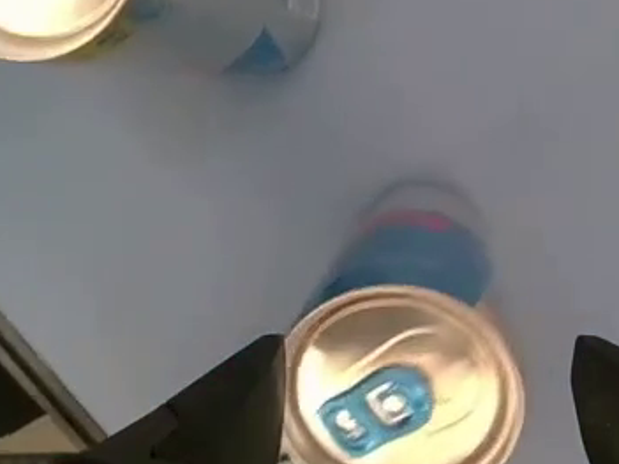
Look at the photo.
point (263, 113) distance from viewpoint = 23.8 cm
front-most of point (166, 454), point (168, 97) = Point (166, 454)
point (295, 202) to point (168, 97) dist = 6.6 cm
point (203, 397) depth value = 7.7 cm
